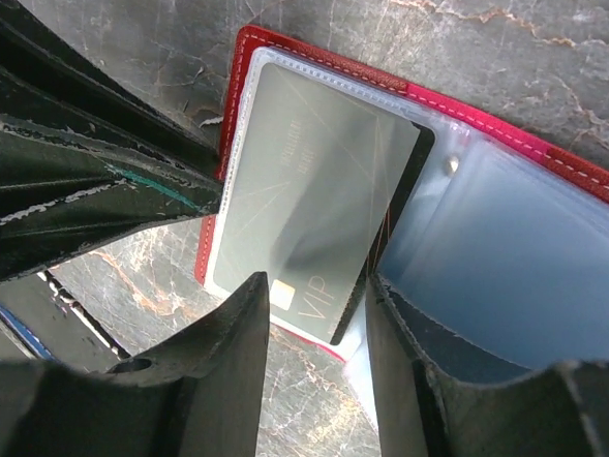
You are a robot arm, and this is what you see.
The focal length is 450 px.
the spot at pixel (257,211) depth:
15 cm
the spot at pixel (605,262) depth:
11 cm
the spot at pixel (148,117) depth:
14 cm
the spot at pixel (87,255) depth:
24 cm
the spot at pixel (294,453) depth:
21 cm
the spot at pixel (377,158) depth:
13 cm
